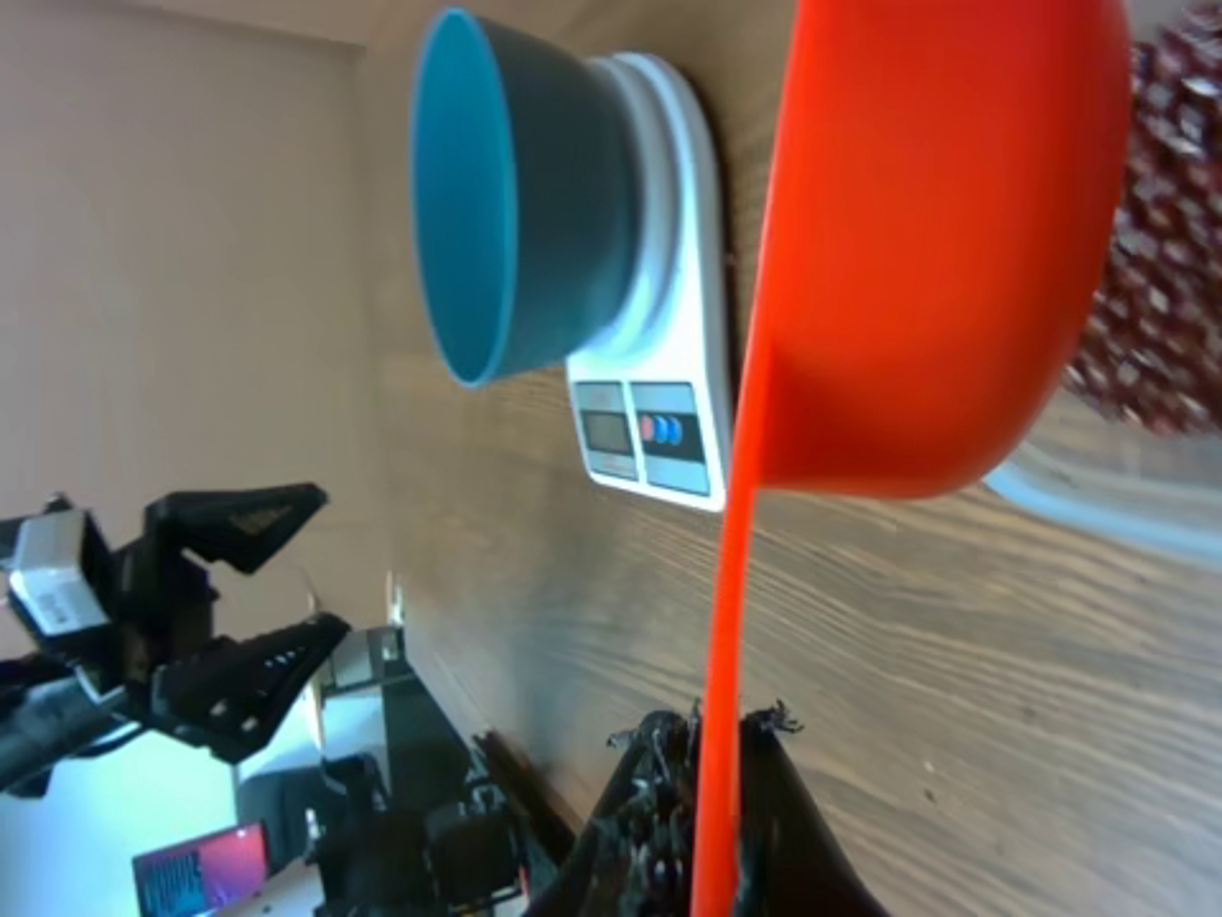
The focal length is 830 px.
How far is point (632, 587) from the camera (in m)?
0.505
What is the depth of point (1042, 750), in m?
0.259
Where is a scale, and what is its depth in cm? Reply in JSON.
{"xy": [650, 403], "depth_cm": 41.5}
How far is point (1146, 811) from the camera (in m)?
0.231
